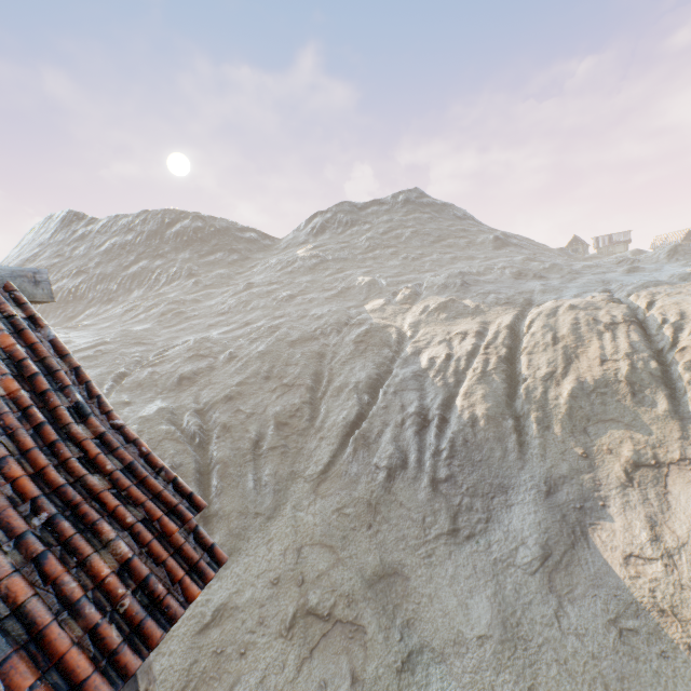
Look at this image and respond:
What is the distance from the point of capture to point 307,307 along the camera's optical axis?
52.3 m

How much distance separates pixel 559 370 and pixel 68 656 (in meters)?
29.8

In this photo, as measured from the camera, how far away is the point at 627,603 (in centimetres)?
1384

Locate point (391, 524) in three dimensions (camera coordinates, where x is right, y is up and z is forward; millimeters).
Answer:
(2550, -9932, 19203)

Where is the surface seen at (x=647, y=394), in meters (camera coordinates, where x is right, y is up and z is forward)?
(19.16, -3.12, 21.94)

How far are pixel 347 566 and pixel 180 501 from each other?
55.9 feet

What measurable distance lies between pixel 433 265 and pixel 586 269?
2408 cm

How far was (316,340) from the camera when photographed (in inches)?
1601

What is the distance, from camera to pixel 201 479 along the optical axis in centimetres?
2303

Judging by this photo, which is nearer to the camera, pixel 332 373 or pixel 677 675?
pixel 677 675

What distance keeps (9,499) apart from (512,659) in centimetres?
1744

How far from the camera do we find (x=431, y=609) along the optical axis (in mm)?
15266

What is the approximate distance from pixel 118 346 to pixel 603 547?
5121 centimetres

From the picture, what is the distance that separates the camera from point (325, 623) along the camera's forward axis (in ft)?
49.3

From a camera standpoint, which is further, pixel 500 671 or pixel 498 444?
pixel 498 444

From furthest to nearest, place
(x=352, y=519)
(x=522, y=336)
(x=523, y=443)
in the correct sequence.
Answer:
(x=522, y=336) → (x=523, y=443) → (x=352, y=519)

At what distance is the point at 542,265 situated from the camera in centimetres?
5612

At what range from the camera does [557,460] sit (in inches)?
798

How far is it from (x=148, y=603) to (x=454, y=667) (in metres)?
16.0

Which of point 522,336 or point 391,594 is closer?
point 391,594

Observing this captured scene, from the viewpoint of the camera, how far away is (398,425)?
25078 mm

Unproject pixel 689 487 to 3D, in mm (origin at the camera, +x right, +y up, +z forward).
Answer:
(16703, -6896, 16781)

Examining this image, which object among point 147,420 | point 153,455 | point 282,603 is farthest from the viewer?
point 147,420
